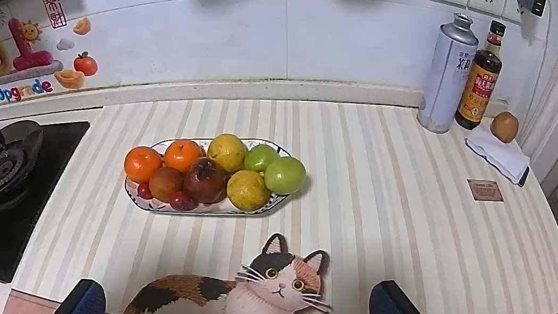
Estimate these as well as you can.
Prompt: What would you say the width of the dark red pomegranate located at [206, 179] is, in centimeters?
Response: 5.8 cm.

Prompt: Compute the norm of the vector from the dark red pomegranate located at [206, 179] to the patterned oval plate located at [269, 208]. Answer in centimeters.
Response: 10.0 cm.

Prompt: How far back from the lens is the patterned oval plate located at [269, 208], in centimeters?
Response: 47.6 cm.

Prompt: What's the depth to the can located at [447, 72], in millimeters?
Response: 479 mm.

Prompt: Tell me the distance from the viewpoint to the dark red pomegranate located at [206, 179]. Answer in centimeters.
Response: 46.3 cm.

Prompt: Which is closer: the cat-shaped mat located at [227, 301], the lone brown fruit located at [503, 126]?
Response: The cat-shaped mat.

